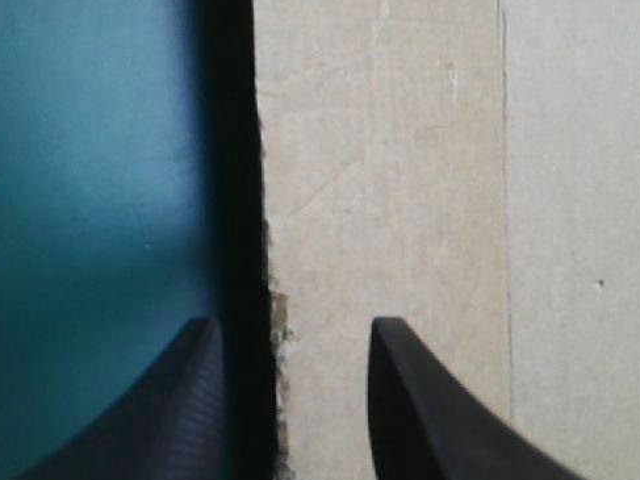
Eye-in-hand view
Question: Which object has the greater depth, the point at (45,119) or the point at (634,76)?
Answer: Depth comparison of the point at (45,119) and the point at (634,76): the farther is the point at (634,76).

Question: Which is closest to the camera between the point at (404,364) and the point at (314,136)?
Answer: In this photo, of the point at (404,364) and the point at (314,136), the one closer to the camera is the point at (404,364).

Question: How far does the camera sit from the point at (408,91)?
Answer: The depth of the point at (408,91) is 19.1 cm.

